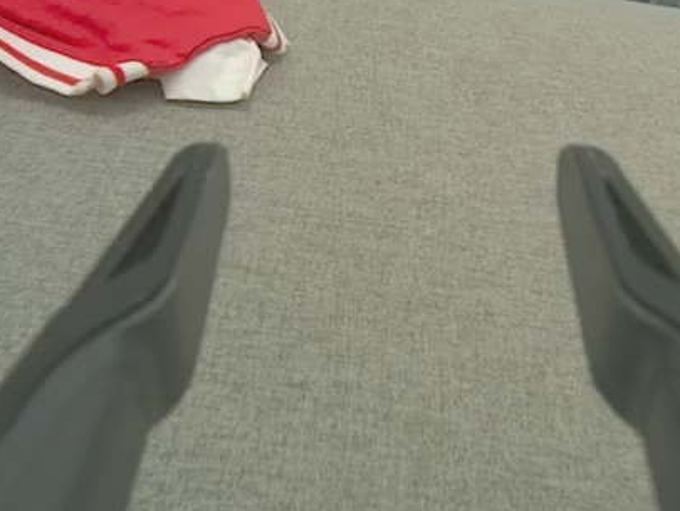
Q1. how much farther is pixel (99, 36) compared to pixel (261, 249)
a) 0.044 meters b) 0.023 meters
A1. a

Q2. how much farther is pixel (600, 46) compared to pixel (632, 147)
a) 0.092 meters b) 0.024 meters c) 0.059 meters d) 0.038 meters
A2. c

Q3. how much farther is pixel (22, 26) compared to pixel (346, 342)
a) 0.063 meters b) 0.035 meters c) 0.020 meters d) 0.011 meters
A3. a

Q4. How far is pixel (324, 355) from where the picture was taken?
a) 0.132 meters b) 0.373 meters c) 0.626 meters d) 0.222 meters
A4. d

Q5. need distance pixel (261, 249) to pixel (22, 26)
a) 0.067 meters b) 0.128 meters
A5. b

